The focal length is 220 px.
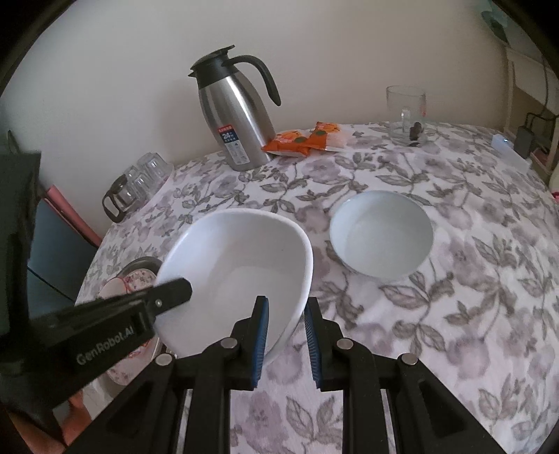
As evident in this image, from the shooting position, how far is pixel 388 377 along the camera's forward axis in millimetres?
61

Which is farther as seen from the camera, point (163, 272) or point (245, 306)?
point (245, 306)

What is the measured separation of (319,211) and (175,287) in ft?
0.774

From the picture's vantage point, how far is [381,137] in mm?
387

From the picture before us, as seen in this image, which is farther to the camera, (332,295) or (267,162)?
(267,162)

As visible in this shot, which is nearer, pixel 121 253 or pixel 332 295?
pixel 332 295

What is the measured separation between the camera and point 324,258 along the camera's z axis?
267 millimetres

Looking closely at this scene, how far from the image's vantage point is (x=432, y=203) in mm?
259

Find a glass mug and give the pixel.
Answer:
(407, 115)

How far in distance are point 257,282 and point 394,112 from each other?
1.306ft

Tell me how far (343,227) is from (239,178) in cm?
29.0

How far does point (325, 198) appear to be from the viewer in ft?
1.075

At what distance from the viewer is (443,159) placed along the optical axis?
0.298 meters

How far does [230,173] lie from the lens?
0.474 metres

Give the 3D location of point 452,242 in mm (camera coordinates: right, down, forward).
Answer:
(221, -5, 216)

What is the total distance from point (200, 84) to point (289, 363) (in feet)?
1.621

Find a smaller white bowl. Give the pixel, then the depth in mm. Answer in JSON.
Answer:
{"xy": [380, 237], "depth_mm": 239}

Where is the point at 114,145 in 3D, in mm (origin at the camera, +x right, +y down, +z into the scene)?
(-674, -402, 584)

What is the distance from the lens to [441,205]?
0.252 metres
